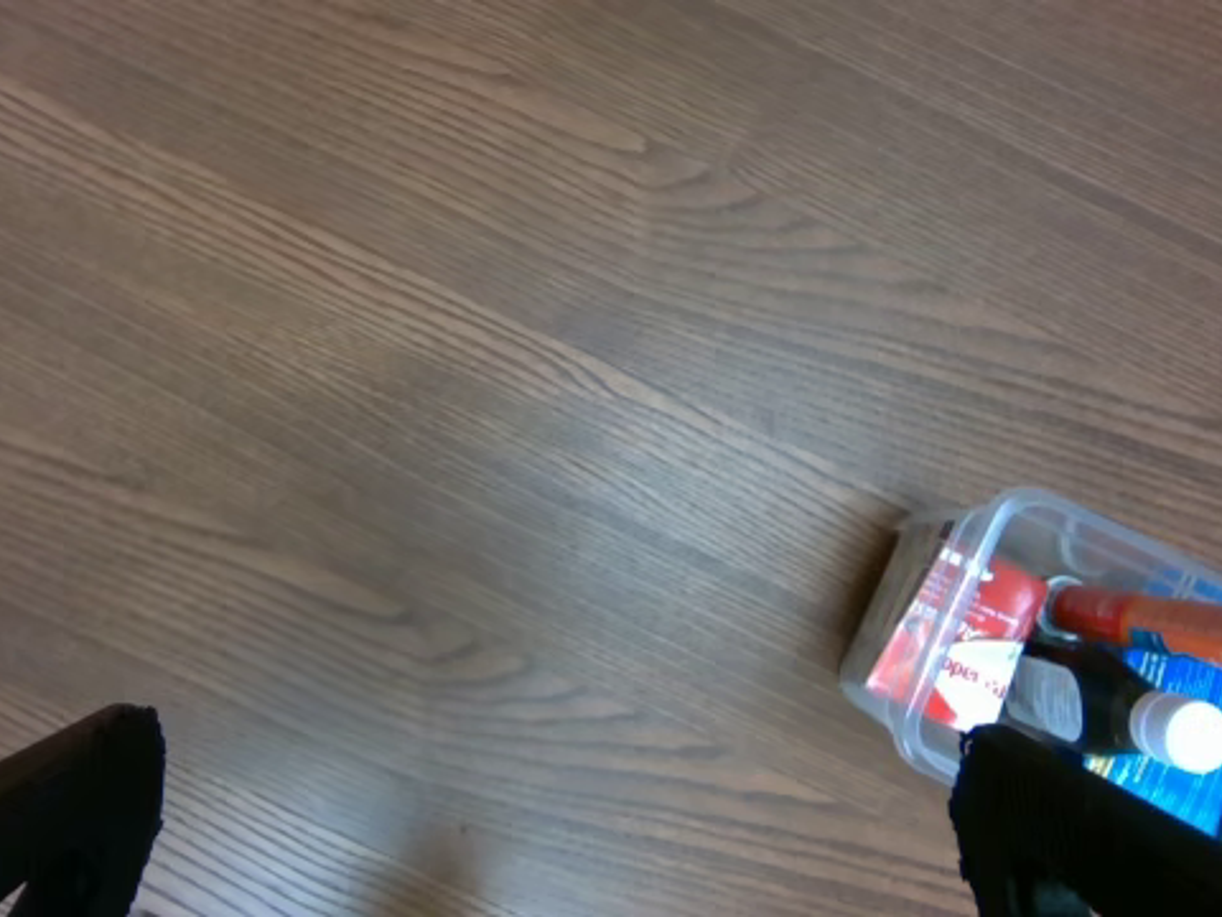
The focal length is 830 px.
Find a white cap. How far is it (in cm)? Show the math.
Pixel: (1177, 724)
Edges: (1172, 764), (1190, 698)
Size in pixels = √((1190 - 1172)² + (764 - 698)²) = 68 px
Physical size ≈ 2.9 cm
Distance = focal length × physical size / size in pixels = 830 × 2.9 / 68 = 35.4 cm
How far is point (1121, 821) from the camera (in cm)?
6.9
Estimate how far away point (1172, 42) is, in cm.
47.4
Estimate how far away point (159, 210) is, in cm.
43.3
